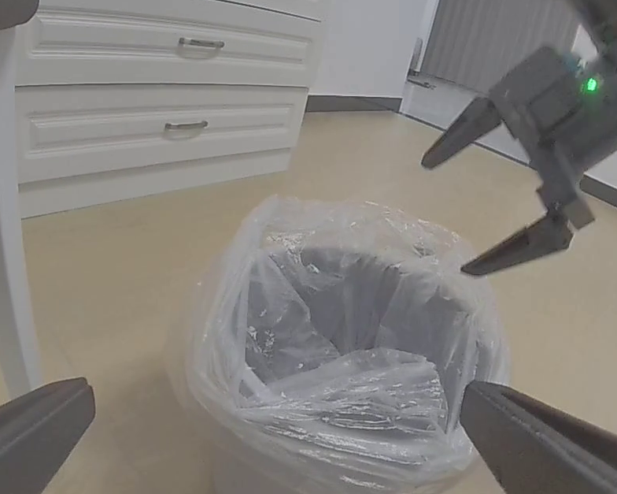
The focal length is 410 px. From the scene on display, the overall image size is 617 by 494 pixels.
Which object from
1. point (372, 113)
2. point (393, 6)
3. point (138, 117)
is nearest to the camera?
point (138, 117)

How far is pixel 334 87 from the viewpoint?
202.9 centimetres

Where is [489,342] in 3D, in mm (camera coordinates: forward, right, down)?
(317, 146, 79)

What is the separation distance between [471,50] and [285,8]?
5.891 metres

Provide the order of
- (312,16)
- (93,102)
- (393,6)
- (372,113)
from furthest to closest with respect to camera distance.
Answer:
(372,113) → (393,6) → (312,16) → (93,102)

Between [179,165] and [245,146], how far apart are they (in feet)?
0.642

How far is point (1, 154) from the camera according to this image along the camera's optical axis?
0.190 metres

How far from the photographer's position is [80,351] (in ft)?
1.598

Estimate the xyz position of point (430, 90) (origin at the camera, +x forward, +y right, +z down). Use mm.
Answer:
(4940, 1614, -1984)

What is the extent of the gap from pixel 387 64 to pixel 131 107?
196.0 centimetres

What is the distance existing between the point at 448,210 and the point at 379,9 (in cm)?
136.3

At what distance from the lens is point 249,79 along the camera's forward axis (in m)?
0.894

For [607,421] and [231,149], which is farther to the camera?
[231,149]

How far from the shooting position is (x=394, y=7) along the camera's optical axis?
2.050 meters

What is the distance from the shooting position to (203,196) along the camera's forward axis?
3.102ft

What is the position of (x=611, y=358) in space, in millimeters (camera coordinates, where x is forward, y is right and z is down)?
(759, 642, 251)

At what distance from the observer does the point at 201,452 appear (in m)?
0.426

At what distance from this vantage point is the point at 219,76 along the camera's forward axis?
0.827 metres

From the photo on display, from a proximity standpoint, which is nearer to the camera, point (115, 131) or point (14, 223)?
point (14, 223)

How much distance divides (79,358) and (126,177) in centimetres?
45.3

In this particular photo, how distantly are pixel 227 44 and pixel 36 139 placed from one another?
0.441 metres

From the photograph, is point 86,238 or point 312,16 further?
point 312,16

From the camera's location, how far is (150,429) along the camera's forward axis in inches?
16.90
